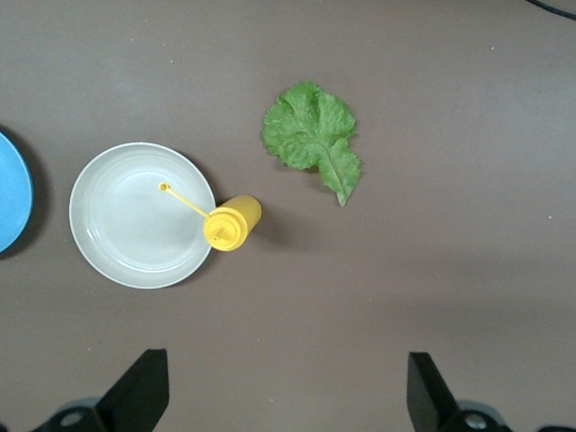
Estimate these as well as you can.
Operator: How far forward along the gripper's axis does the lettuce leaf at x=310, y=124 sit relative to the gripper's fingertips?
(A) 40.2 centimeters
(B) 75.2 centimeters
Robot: A
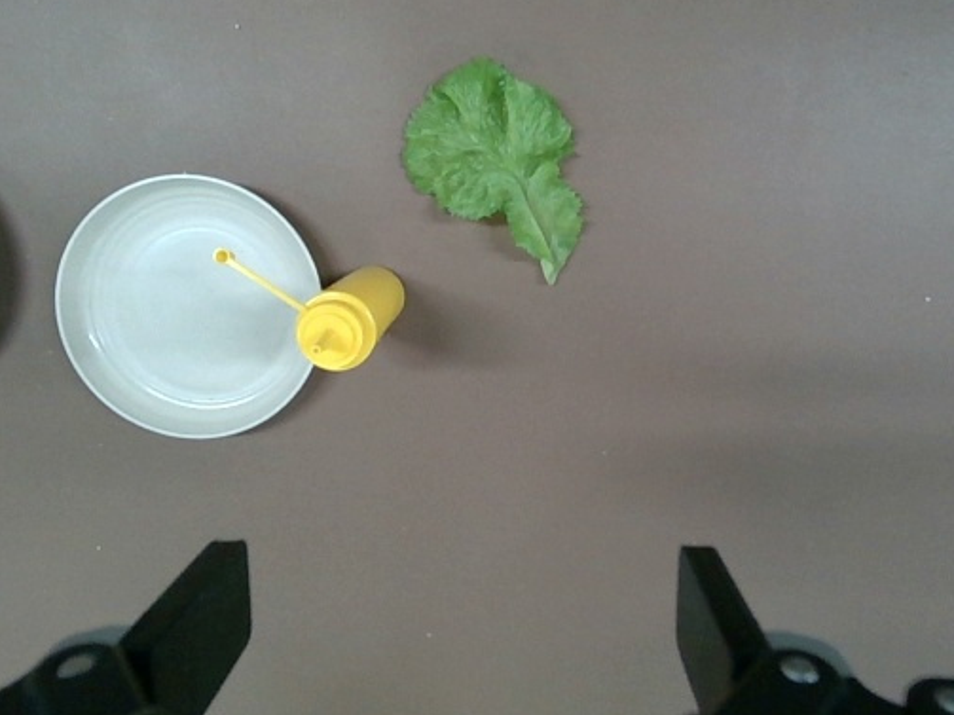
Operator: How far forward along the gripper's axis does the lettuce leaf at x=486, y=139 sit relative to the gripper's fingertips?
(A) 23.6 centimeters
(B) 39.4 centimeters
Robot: B
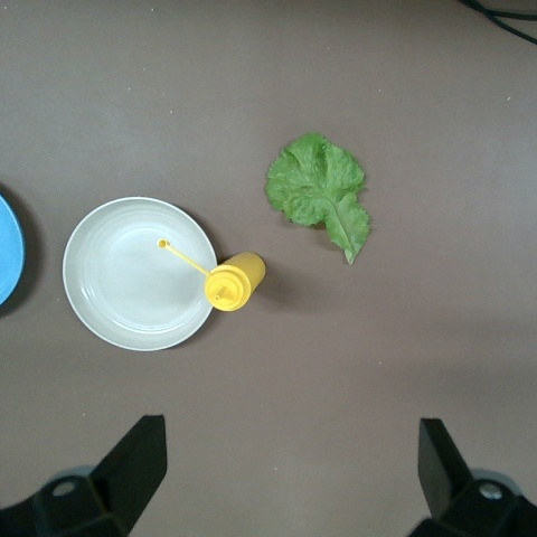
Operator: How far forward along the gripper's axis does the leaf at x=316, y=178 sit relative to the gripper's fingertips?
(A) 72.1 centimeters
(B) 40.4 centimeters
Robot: B
